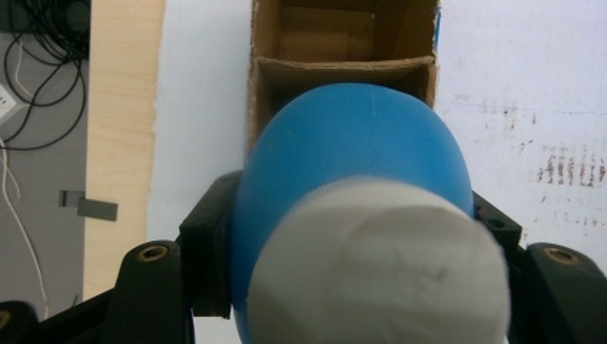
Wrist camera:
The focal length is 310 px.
Q1. please estimate depth for the spot at (133, 30)
No need to be exact.
A1. It's about 33 cm away.

Q2. For the spot at (85, 192) and the spot at (549, 327), whose distance to the camera is larger?
A2. The spot at (85, 192) is further.

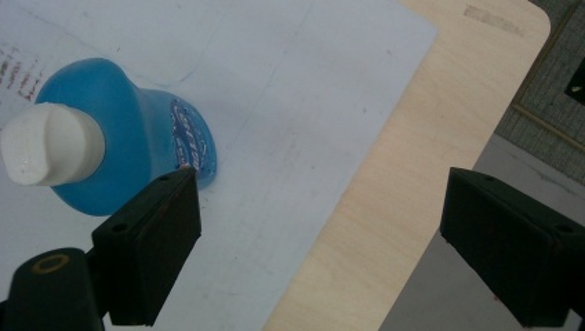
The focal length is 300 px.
Q3. please estimate depth for the spot at (284, 43)
No need to be exact.
A3. It's about 31 cm away.

Q4. For the spot at (450, 14) and the spot at (82, 135), whose distance to the camera is larger?
A4. The spot at (450, 14) is further.

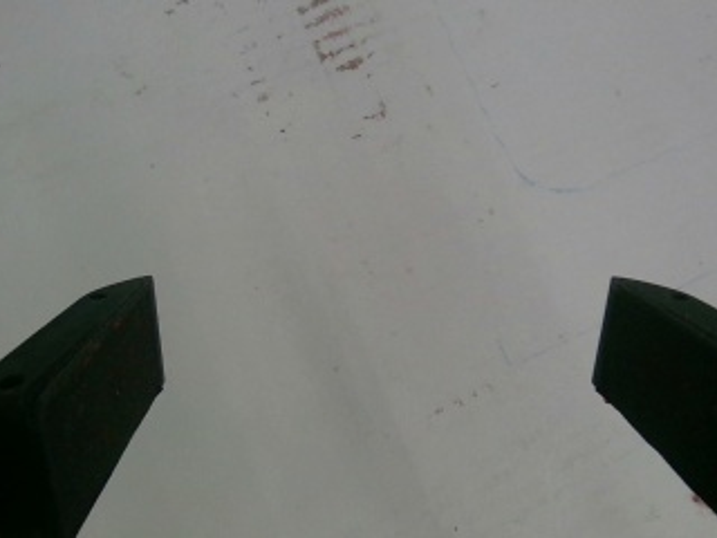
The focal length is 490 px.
Q5. please estimate depth for the spot at (572, 54)
No need to be exact.
A5. It's about 30 cm away.

Q6. For the spot at (648, 88) and the spot at (460, 339), whose distance to the camera is larger?
A6. The spot at (648, 88) is further.

